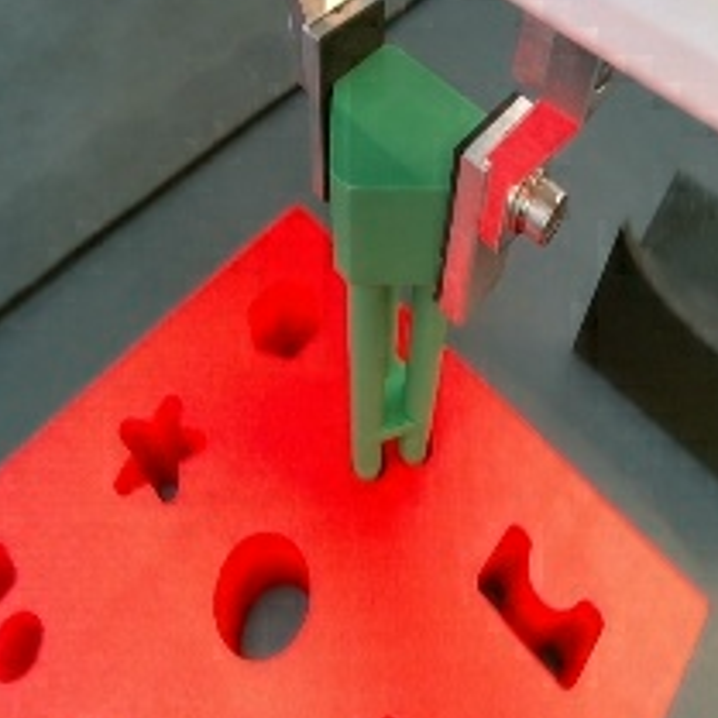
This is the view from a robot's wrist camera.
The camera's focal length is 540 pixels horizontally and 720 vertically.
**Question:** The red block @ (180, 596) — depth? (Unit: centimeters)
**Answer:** Its depth is about 19.8 cm.

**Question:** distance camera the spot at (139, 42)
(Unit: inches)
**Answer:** Its depth is about 13.4 in.

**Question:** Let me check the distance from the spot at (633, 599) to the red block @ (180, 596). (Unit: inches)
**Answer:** ~6.4 in

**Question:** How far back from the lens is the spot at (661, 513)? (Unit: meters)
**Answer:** Around 0.257 m.

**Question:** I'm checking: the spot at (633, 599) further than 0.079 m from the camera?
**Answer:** Yes

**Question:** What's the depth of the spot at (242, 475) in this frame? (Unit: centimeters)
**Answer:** 21.8 cm or so.

